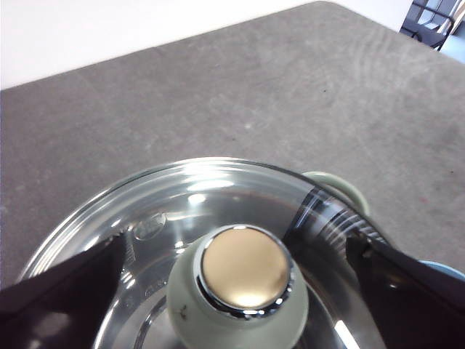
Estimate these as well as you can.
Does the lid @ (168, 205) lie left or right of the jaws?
My answer: left.

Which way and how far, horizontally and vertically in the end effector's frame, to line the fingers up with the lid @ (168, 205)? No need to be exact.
It's 5 centimeters left and 3 centimeters down.

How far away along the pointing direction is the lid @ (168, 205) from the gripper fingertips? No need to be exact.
Approximately 10 centimeters.

